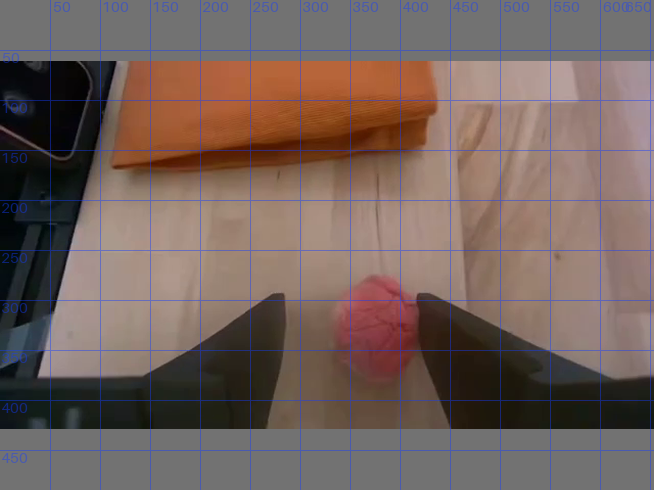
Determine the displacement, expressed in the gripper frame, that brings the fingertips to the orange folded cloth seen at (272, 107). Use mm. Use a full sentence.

My fingers reach the orange folded cloth seen at (272, 107) once I move 27 mm to the left, 60 mm up and 18 mm forward.

